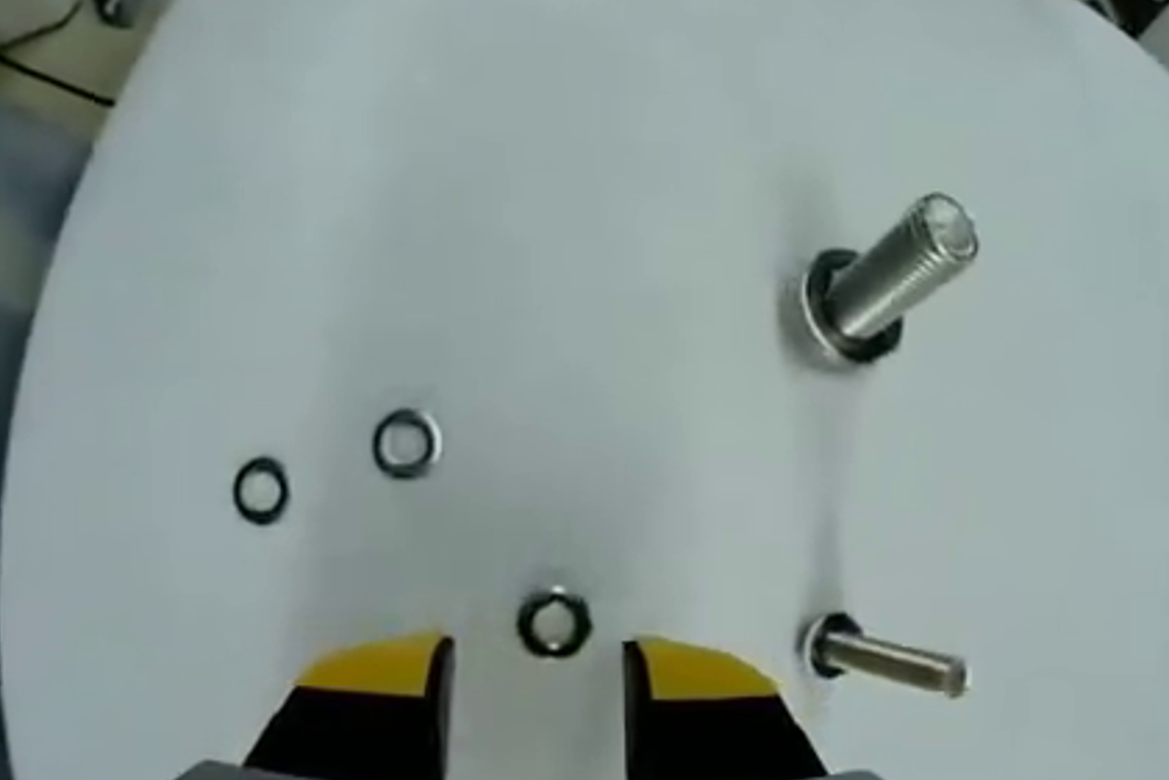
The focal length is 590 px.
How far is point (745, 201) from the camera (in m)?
0.17
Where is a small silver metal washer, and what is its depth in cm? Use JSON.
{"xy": [556, 620], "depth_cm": 14.1}
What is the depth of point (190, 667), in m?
0.14
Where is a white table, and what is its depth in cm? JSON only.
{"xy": [520, 126], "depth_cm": 18.2}
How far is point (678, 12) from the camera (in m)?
0.20
